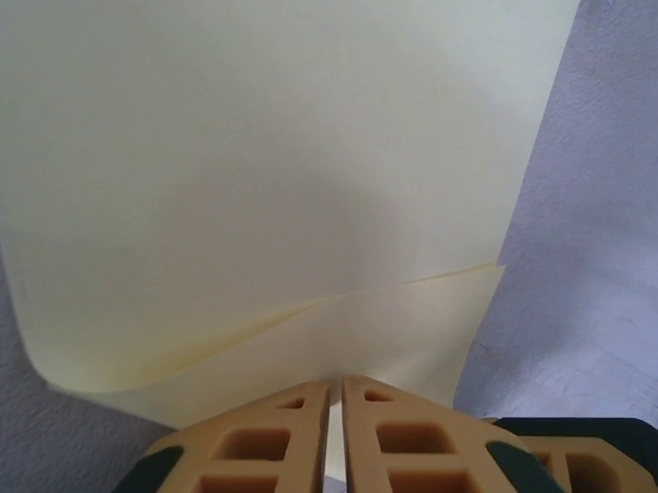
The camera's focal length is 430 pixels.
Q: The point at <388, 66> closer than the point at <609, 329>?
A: yep
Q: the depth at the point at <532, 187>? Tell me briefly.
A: Looks like 11 cm.
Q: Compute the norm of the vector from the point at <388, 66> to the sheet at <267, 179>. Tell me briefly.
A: Just about 3 cm.
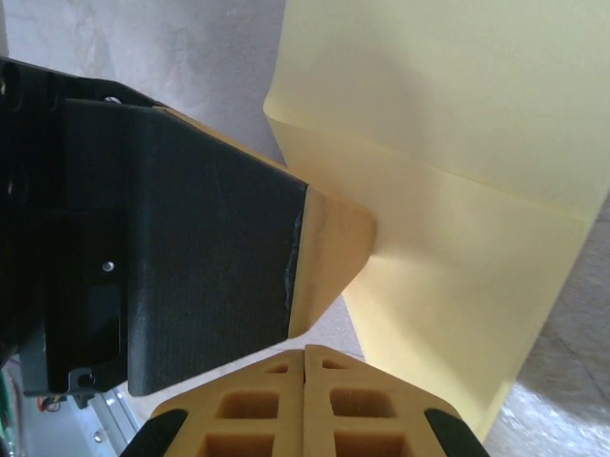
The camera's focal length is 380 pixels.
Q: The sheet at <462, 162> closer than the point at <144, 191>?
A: nope
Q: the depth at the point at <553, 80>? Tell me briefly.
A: Looks like 8 cm.
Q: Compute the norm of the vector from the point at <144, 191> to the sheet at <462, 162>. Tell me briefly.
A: Just about 7 cm.
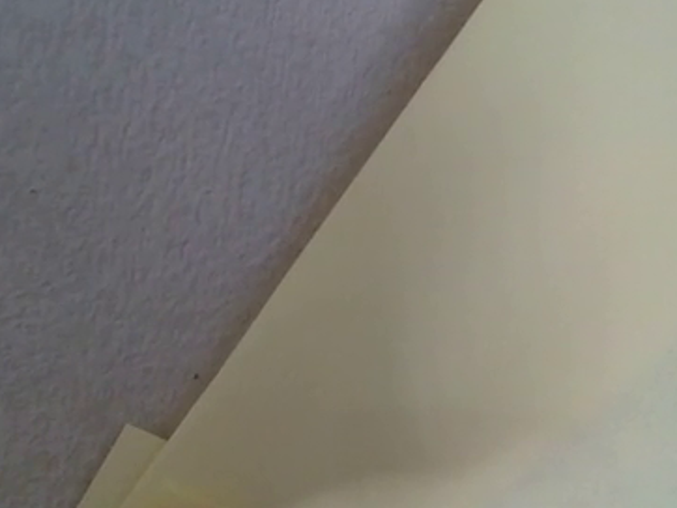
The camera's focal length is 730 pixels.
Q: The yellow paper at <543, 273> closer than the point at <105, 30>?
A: nope
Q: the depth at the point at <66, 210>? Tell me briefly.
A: Looks like 8 cm.
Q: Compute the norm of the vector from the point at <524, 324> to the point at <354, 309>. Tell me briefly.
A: Just about 3 cm.
